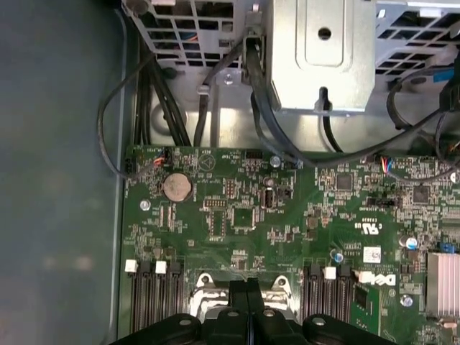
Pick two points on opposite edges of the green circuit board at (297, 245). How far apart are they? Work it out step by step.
Actual size ≈ 23.4 cm
Edges: (122, 241), (437, 249)
Size in pixels = √((437 - 122)² + (249 - 241)²) = 315 px
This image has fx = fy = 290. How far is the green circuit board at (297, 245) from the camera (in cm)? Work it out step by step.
Depth = focal length × actual size / size in pixels = 290 × 23.4 / 315 = 21.5 cm
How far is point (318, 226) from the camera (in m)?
0.210
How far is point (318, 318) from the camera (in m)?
0.107
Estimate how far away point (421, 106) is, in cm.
22.8
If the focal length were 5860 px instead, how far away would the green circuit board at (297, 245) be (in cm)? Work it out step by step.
Depth = focal length × actual size / size in pixels = 5860 × 23.4 / 315 = 435.3 cm
